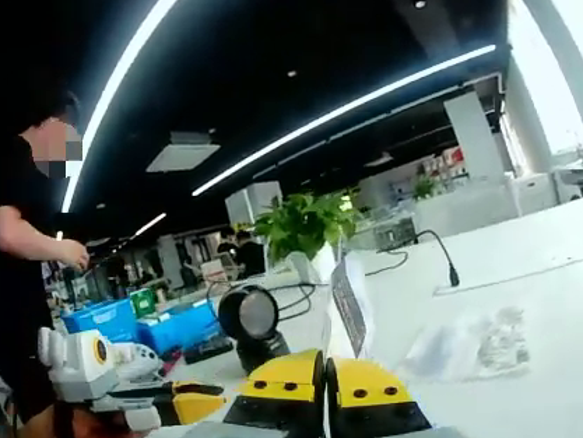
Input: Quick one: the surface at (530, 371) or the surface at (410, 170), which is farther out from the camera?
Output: the surface at (410, 170)
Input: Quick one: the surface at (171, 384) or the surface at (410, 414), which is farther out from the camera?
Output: the surface at (171, 384)
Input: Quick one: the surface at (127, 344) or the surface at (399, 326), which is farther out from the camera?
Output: the surface at (127, 344)
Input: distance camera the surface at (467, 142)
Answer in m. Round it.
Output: 4.32 meters
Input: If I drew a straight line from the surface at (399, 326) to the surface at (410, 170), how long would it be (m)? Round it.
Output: 5.15 meters
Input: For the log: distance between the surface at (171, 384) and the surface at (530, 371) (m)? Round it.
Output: 0.36 meters
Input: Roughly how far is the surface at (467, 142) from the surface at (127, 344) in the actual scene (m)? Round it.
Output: 5.30 meters
